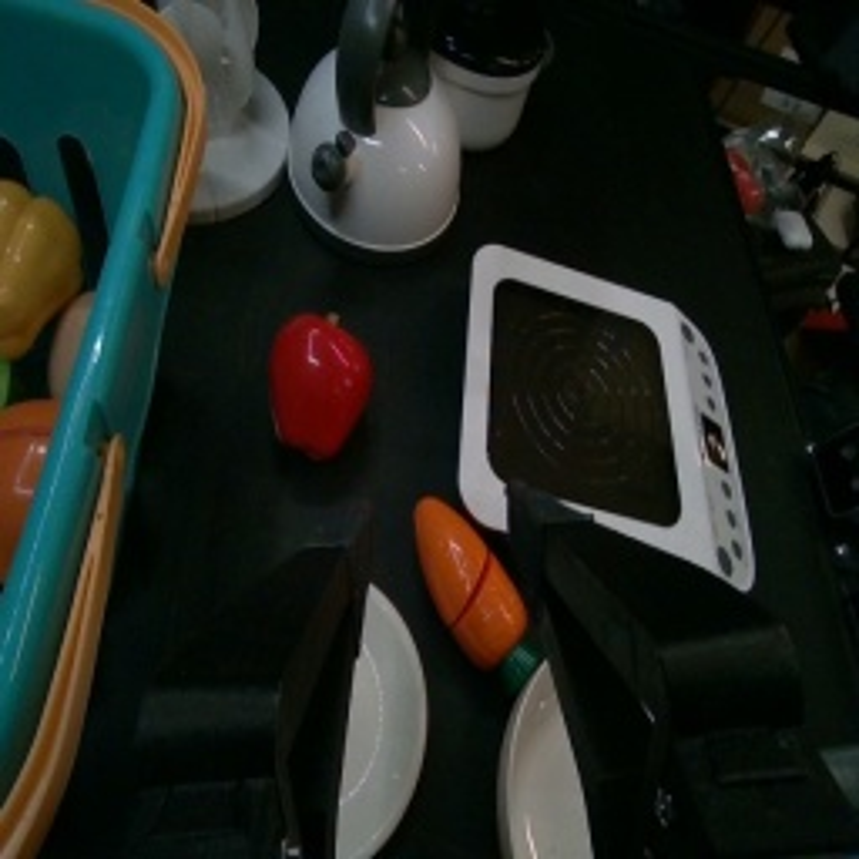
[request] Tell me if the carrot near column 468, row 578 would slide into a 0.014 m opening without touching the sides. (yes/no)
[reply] No.
